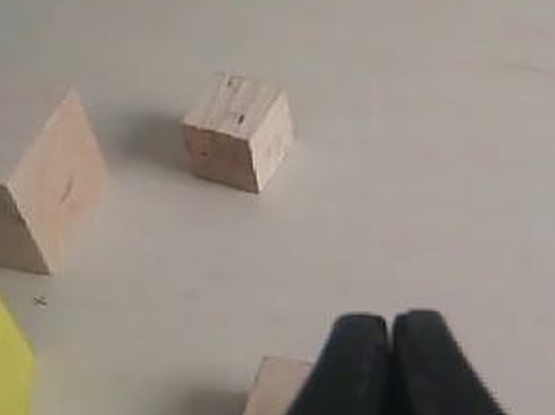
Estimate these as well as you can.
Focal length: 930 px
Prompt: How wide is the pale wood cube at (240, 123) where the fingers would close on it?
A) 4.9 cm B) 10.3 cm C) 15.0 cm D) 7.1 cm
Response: D

